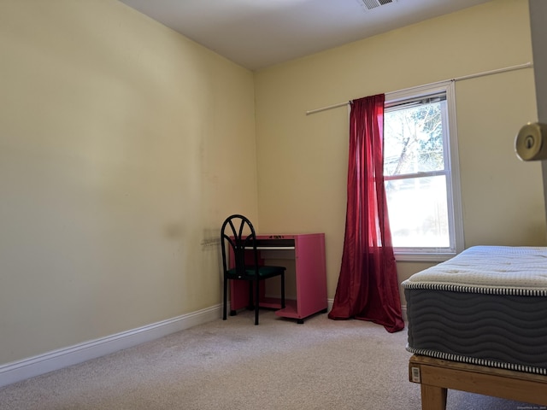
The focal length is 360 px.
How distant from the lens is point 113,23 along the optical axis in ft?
9.04

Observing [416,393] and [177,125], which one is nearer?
[416,393]

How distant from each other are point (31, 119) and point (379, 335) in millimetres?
2816

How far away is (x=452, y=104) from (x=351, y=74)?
3.27 feet

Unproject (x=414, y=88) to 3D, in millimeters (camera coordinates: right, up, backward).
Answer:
(1248, 1030, -3217)

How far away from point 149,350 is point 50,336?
63cm

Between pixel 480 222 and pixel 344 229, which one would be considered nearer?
pixel 480 222

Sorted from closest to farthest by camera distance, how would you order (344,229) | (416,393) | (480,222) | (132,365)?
(416,393) < (132,365) < (480,222) < (344,229)

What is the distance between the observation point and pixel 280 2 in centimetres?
293

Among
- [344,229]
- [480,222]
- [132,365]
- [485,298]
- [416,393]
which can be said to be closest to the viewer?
[485,298]

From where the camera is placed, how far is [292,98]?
3.92 m

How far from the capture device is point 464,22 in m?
3.02

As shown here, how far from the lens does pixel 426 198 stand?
3.23 m

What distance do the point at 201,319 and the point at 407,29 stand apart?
10.5 feet

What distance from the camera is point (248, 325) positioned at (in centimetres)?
312

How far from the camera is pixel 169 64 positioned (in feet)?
10.5

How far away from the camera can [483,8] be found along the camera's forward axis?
2953mm

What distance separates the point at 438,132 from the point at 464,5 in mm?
1027

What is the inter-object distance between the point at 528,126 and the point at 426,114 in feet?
10.2

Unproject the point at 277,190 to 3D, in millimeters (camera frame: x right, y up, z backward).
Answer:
(42, 163, -3982)

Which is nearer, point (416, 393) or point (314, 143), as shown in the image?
point (416, 393)

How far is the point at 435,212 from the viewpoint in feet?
10.4

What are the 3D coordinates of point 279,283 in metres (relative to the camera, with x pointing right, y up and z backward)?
(0.07, -0.84, -3.89)
